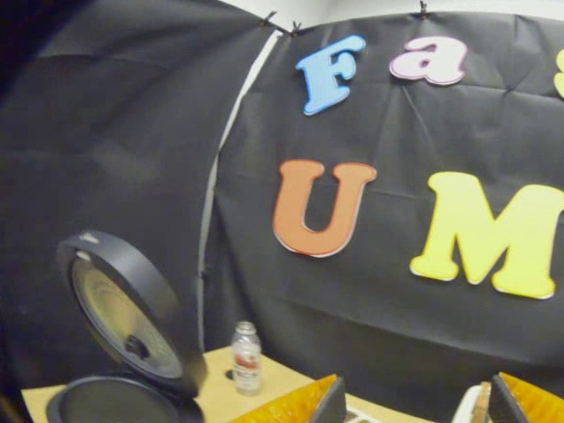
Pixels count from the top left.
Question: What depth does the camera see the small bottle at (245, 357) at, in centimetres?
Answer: I'd estimate 57.8 centimetres.

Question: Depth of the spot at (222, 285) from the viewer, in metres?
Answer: Around 1.022 metres.

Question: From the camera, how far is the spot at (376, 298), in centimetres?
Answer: Estimated at 70.7 centimetres.

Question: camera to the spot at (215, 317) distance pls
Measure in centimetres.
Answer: Approximately 103.1 centimetres.

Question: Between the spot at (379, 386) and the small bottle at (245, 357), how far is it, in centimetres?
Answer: Around 36.2 centimetres.

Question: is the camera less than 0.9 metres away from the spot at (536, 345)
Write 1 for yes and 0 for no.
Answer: 1

